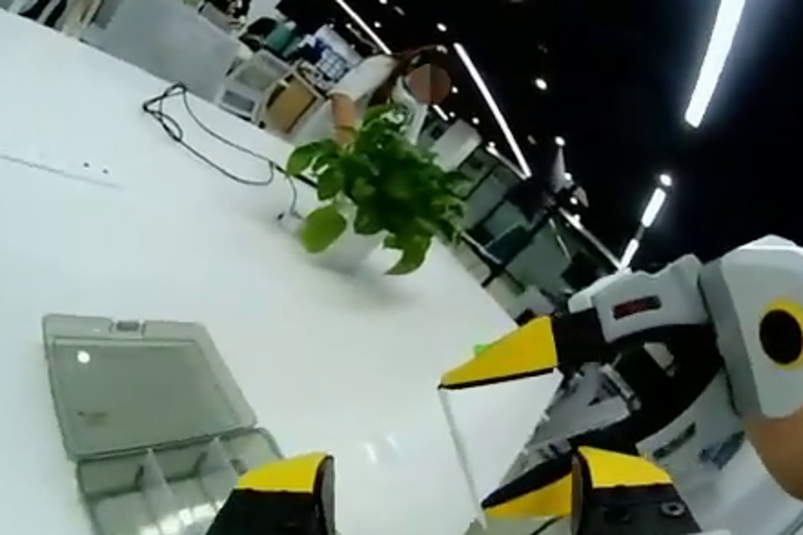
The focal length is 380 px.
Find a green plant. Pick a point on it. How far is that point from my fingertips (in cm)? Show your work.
Where the fingertips would meet: pixel (460, 466), depth: about 11.6 cm
Green plant: pixel (381, 181), depth: about 63.2 cm
Ahead = object depth - fingertip depth = 63.2 - 11.6 = 51.6 cm
Right of the fingertips: about -12.0 cm
Down from the fingertips: about -23.9 cm
Total distance = sqrt(ahead^2 + right^2 + down^2) = sqrt(51.6^2 + (-12.0)^2 + (-23.9)^2) = 58.1 cm
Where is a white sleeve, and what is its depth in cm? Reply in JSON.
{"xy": [361, 80], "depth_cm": 137.2}
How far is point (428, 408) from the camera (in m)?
0.577
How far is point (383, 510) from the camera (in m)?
0.337
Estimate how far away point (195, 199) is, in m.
0.486
